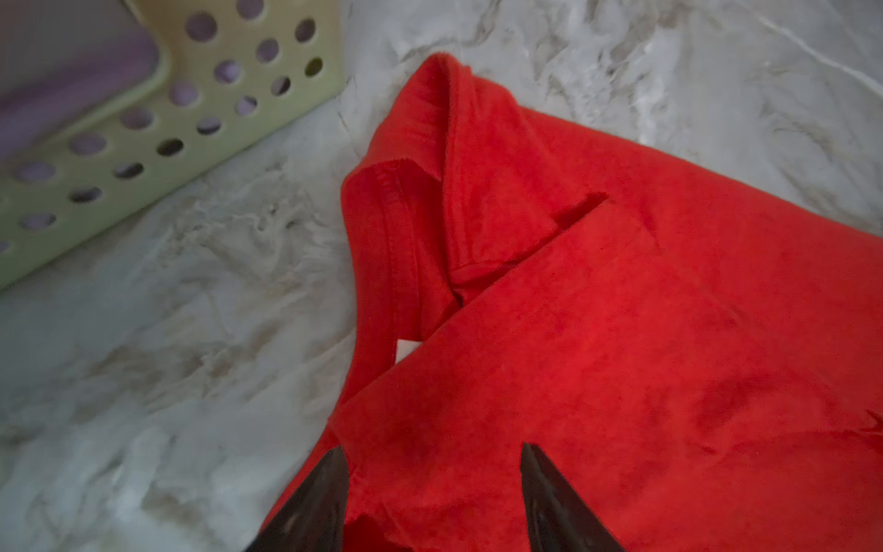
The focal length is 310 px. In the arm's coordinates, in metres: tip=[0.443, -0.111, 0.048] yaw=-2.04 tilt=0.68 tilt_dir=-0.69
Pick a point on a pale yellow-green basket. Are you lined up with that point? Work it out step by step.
Pale yellow-green basket: pixel (161, 140)
Going straight down, the gripper lands at: (420, 439)
Gap right in the image ≈ -0.089 m
Gap up in the image ≈ 0.095 m
Image right, in the arm's axes = (cos(yaw), sin(yaw)) = (cos(-2.04), sin(-2.04)) = (-0.452, -0.892)
Image up, in the arm's axes = (-sin(yaw), cos(yaw)) = (0.892, -0.452)
Move = gap right × image right + gap up × image up = -0.089 × (-0.452, -0.892) + 0.095 × (0.892, -0.452) = (0.125, 0.036) m
Target = tip + move = (0.443, -0.111) + (0.125, 0.036) = (0.568, -0.075) m
Distance to move = √(0.125² + 0.036²) = 0.130 m
Lined up (within 0.02 m)? 0.130 ≥ 0.02, so no
